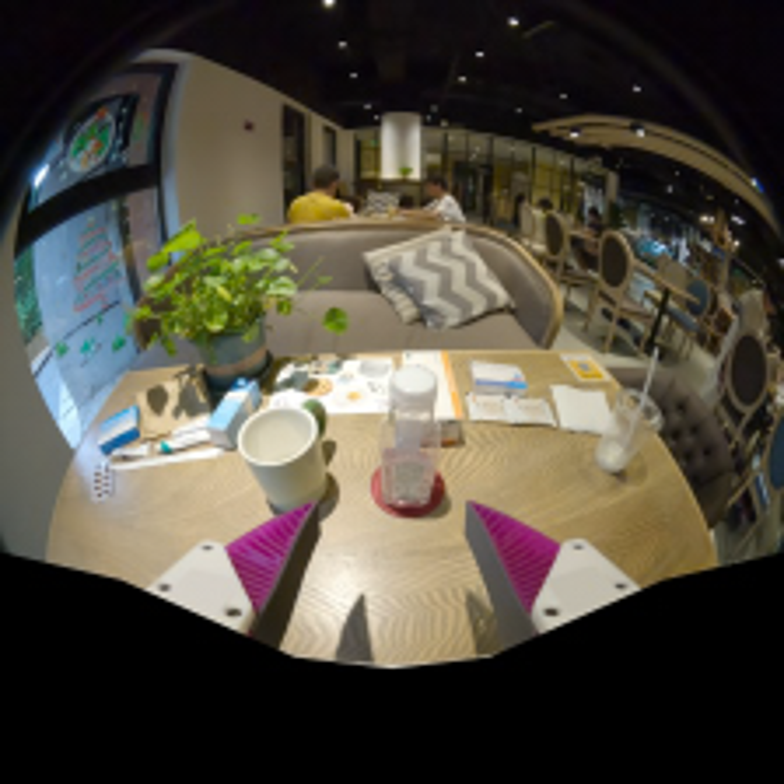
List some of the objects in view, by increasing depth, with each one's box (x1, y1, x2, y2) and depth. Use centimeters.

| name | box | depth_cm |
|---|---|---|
| clear plastic bottle | [382, 368, 441, 508] | 26.2 |
| glass with straw | [595, 350, 665, 472] | 30.6 |
| white cup | [238, 410, 326, 511] | 33.9 |
| potted green plant | [130, 214, 346, 388] | 37.9 |
| blue and white box | [206, 378, 262, 448] | 40.0 |
| white napkin | [553, 385, 609, 434] | 45.8 |
| yellow card | [560, 354, 609, 382] | 56.9 |
| gray sofa | [136, 220, 564, 368] | 107.2 |
| gray chevron pillow | [388, 231, 514, 329] | 112.9 |
| wooden chair | [584, 231, 654, 354] | 166.9 |
| wooden chair | [542, 214, 598, 298] | 221.5 |
| potted green plant | [609, 200, 626, 231] | 389.6 |

